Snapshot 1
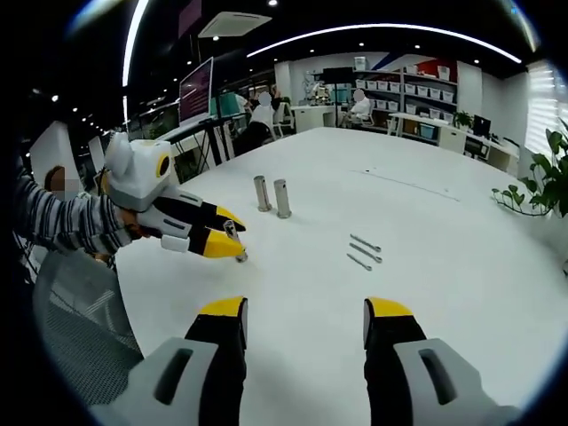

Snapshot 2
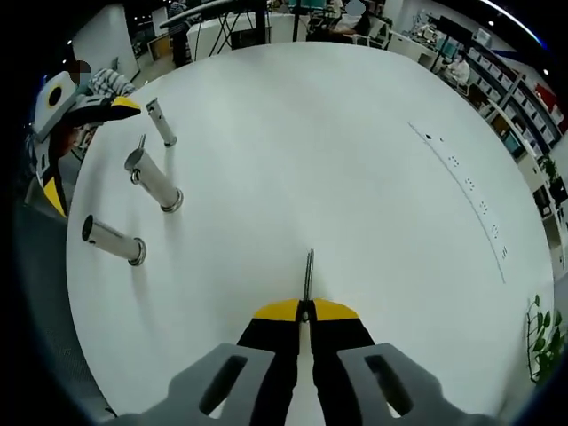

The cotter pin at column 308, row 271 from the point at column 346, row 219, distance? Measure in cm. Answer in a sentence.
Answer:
They're about 5.4 centimetres apart.
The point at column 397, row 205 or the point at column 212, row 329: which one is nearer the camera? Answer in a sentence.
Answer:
The point at column 212, row 329 is nearer.
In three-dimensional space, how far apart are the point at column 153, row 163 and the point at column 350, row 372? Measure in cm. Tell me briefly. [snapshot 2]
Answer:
~16.3 centimetres
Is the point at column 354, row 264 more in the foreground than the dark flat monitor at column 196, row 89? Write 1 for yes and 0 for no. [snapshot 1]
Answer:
1
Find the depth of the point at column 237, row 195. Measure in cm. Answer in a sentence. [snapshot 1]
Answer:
The point at column 237, row 195 sits about 41.4 centimetres away.
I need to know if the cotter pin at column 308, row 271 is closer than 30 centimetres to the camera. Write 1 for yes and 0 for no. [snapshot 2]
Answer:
1
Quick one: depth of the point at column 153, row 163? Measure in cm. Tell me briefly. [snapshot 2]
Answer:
10.5 centimetres.
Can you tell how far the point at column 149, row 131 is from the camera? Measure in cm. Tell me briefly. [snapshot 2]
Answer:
Close to 19.5 centimetres.
